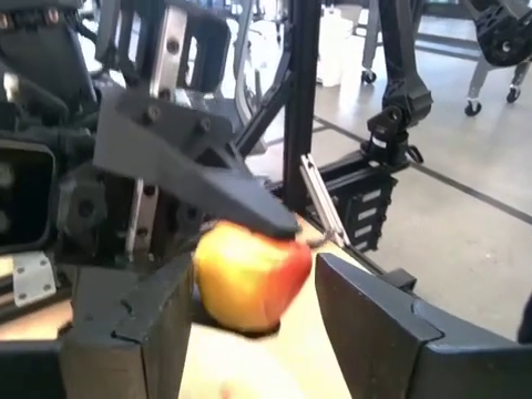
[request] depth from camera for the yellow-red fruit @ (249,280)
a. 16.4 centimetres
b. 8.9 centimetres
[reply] b
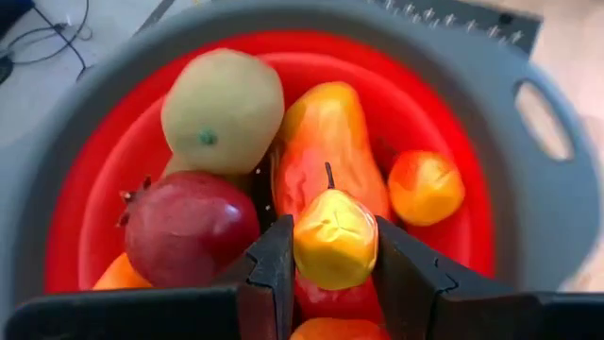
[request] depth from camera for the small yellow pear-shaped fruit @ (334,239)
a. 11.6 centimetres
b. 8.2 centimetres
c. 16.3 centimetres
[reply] b
